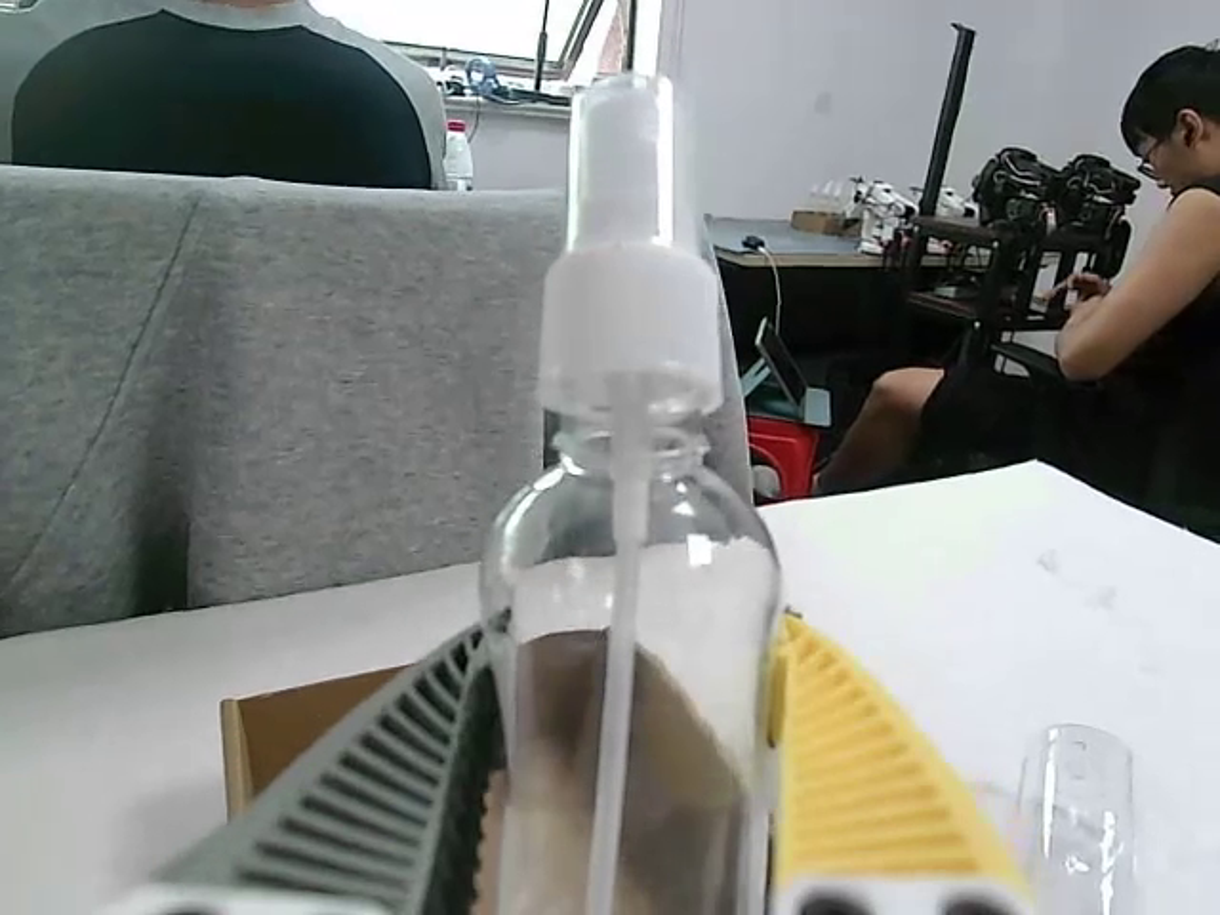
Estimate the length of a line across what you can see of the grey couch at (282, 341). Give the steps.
True size ≈ 21.8 cm
Endpoints: (282, 183), (282, 593)
Size in the image = 593 - 183 = 410 px
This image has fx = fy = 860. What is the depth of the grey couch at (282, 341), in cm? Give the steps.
Distance from the camera = focal length * true size / size in the image = 860 * 21.8 / 410 = 45.7 cm
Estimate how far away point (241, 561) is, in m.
0.469
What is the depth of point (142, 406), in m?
0.424
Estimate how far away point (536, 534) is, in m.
0.111
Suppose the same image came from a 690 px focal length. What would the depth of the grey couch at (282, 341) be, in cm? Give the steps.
Distance from the camera = focal length * true size / size in the image = 690 * 21.8 / 410 = 36.7 cm
